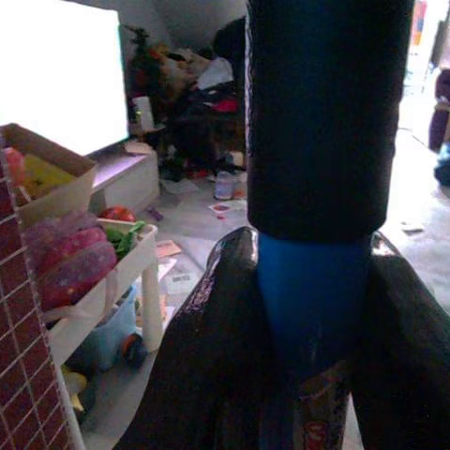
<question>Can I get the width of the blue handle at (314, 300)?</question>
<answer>about 0.016 m</answer>
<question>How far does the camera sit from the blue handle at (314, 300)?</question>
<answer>about 0.063 m</answer>
